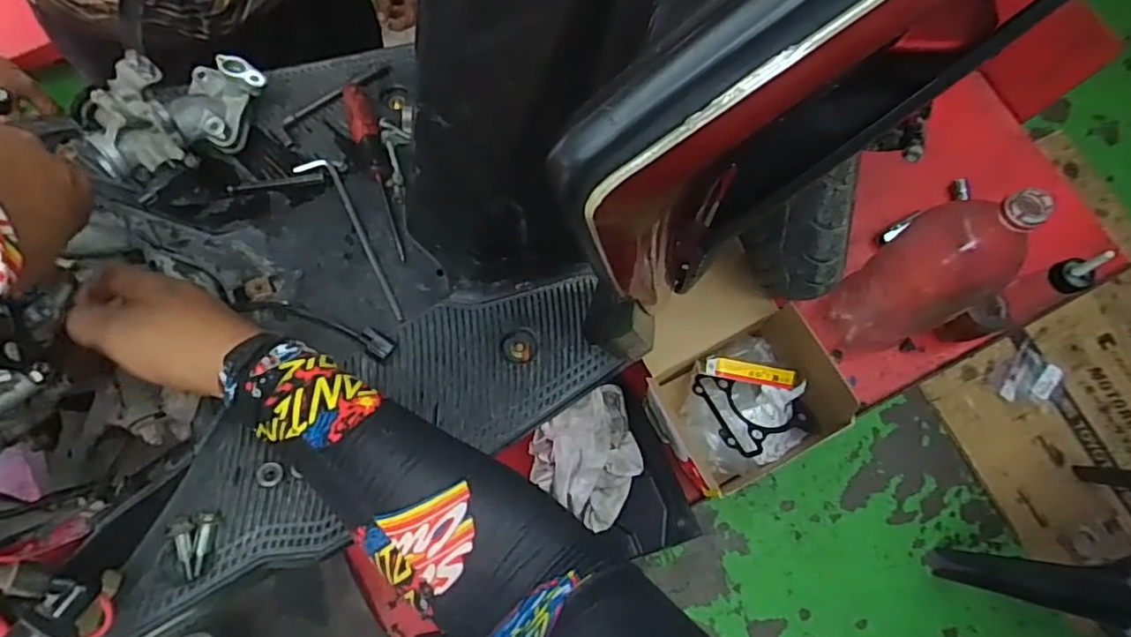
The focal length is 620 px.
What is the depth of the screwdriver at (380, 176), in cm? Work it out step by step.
Edges: (351, 82), (404, 263)
Physical size across the view ≈ 15.6 cm
Size in pixels = sqrt((404 - 351)^2 + (263 - 82)^2) = 189 px
Depth = focal length * physical size / size in pixels = 620 * 15.6 / 189 = 51.2 cm
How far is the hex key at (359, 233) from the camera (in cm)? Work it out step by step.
Edges: (297, 166), (405, 319)
Physical size across the view ≈ 15.4 cm
Size in pixels = sqrt((405 - 297)^2 + (319 - 166)^2) = 187 px
Depth = focal length * physical size / size in pixels = 620 * 15.4 / 187 = 51.1 cm
